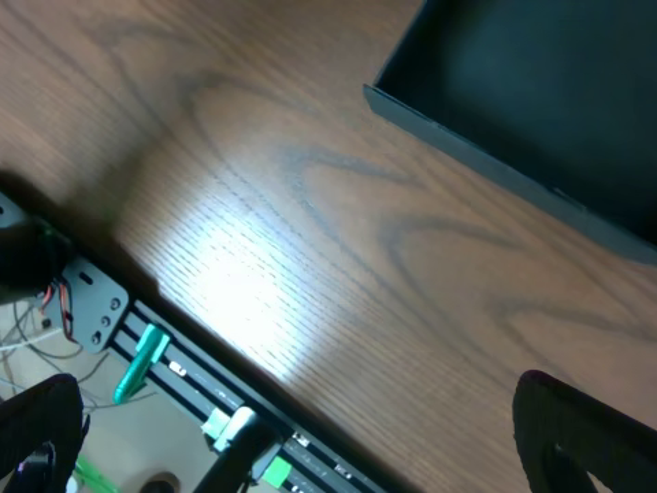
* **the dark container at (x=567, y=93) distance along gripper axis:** 24.7 centimetres
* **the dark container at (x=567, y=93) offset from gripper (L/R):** right: 18.8 centimetres
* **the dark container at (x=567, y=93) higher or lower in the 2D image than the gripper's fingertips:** higher
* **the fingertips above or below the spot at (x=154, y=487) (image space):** above
